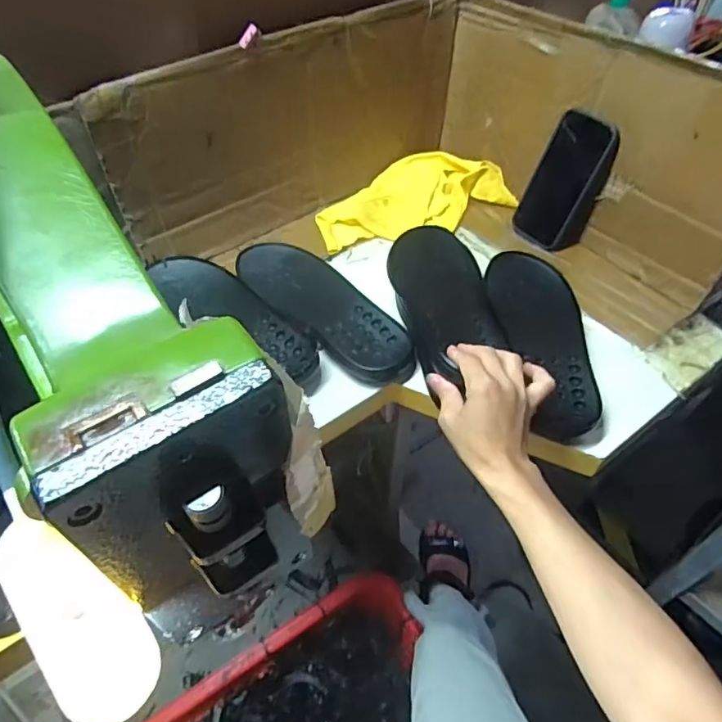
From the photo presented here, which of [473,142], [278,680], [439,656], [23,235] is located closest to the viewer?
[23,235]

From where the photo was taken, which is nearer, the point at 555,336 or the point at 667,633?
the point at 667,633

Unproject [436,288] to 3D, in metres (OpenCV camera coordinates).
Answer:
(0.085, -0.082, 0.618)

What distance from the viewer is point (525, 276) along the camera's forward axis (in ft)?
2.32

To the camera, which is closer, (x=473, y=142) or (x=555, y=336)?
(x=555, y=336)

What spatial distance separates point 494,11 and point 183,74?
17.14 inches

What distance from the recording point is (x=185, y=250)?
72.6cm

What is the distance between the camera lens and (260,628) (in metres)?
1.17

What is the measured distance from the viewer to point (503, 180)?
2.759 ft

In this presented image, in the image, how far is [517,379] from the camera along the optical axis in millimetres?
497

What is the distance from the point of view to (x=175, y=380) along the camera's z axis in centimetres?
15.4

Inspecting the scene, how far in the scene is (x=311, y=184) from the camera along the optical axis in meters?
0.81

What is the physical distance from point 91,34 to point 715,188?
70.7 centimetres

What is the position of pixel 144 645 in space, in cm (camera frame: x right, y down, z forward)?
(-8.0, 10.5, 19.1)

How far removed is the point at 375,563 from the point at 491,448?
3.062 ft

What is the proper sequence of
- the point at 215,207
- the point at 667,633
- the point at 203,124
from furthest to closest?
the point at 215,207 → the point at 203,124 → the point at 667,633

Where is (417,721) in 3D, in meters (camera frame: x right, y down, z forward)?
(0.062, 0.403, 0.591)

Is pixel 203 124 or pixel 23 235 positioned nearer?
pixel 23 235

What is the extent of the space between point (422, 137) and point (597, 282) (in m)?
0.38

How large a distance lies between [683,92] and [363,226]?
1.338ft

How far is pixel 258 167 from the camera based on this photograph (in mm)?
753

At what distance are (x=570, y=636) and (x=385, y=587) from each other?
731mm

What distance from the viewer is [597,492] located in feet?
4.43
